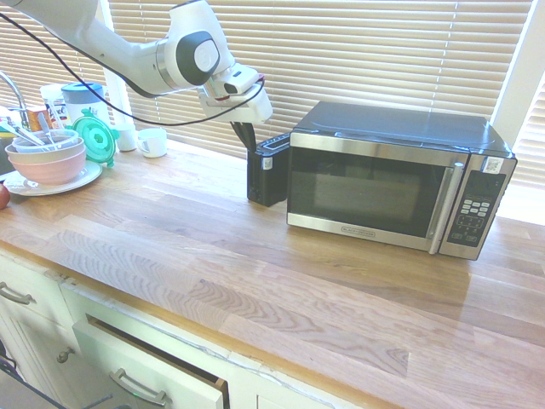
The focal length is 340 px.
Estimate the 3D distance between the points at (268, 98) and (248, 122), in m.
0.089
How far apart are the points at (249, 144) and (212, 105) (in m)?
0.124
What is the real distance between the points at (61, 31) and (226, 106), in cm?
35.2
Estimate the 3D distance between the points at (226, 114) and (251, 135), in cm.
7.7
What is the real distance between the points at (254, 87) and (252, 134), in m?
0.137
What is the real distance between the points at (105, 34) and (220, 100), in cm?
24.3
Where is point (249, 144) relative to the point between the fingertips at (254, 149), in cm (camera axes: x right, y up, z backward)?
-1.1, 0.9, 2.3
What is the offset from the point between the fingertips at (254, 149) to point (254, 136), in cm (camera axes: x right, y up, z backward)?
0.2, 2.5, 3.4
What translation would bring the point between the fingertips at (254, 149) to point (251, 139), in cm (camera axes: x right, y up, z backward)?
-0.4, 1.8, 3.8
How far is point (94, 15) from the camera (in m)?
0.446
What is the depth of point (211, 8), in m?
0.623
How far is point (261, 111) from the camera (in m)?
0.693
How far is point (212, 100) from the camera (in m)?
0.773
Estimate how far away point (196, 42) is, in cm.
57.1
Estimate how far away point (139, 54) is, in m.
0.605
